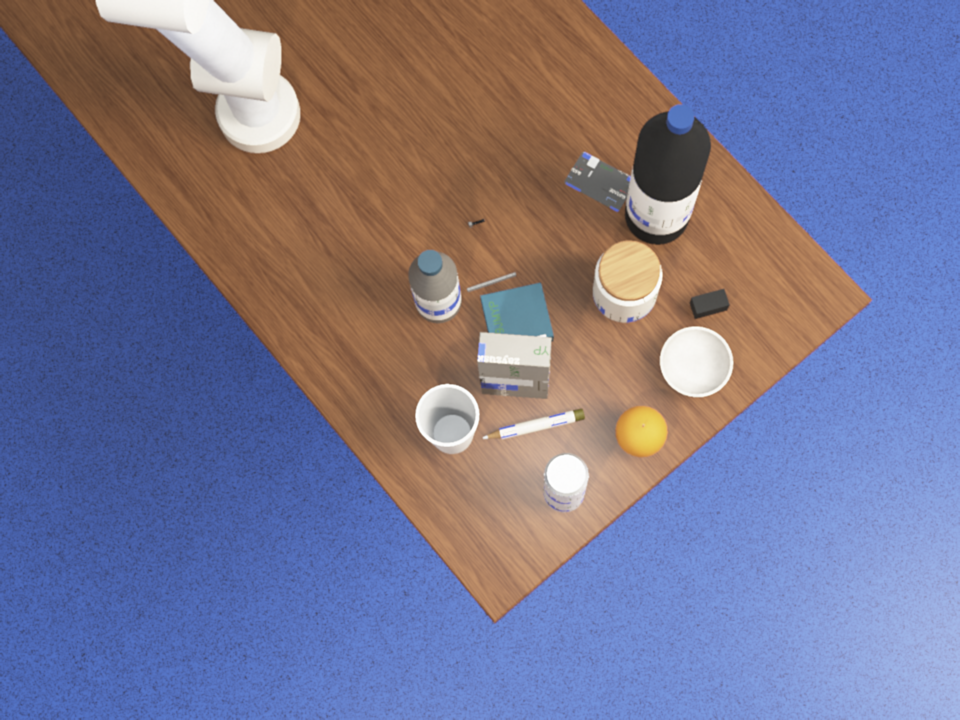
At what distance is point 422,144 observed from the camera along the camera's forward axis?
6.314ft

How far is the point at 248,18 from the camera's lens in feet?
6.51

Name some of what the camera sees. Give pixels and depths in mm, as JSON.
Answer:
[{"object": "box", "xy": [514, 365], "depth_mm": 1670}]

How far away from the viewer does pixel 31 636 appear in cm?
252.1

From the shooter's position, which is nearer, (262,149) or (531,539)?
(531,539)

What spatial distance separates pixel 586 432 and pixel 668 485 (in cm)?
78.1

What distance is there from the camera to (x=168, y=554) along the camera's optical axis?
100.43 inches

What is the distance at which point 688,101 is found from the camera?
2.75m

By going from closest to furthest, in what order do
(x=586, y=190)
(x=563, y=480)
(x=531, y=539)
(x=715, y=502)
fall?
(x=563, y=480)
(x=531, y=539)
(x=586, y=190)
(x=715, y=502)

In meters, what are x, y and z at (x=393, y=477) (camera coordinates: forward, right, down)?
(1.804, -0.113, 0.153)

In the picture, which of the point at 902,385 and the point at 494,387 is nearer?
the point at 494,387

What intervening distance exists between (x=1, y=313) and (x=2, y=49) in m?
0.57

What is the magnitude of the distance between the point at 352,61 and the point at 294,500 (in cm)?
92.8

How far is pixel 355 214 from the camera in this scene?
1901 millimetres

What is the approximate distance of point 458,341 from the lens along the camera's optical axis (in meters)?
1.85

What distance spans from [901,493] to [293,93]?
1346 mm

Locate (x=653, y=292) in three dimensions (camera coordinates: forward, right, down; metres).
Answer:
(1.771, 0.222, -0.086)

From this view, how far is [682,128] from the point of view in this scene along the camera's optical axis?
1582 millimetres
